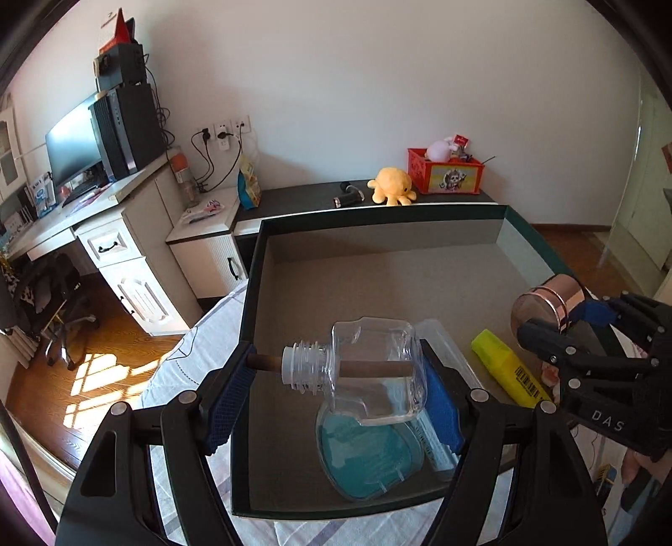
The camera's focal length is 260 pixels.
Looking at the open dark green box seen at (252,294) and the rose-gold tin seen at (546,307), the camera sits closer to the rose-gold tin.
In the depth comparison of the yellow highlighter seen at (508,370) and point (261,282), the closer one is the yellow highlighter seen at (508,370).
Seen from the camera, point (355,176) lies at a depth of 1210 mm.
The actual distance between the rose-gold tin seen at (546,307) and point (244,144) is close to 1235 mm.
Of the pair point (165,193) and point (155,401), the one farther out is point (165,193).
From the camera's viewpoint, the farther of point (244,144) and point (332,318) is point (244,144).
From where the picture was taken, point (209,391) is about 75 mm away.
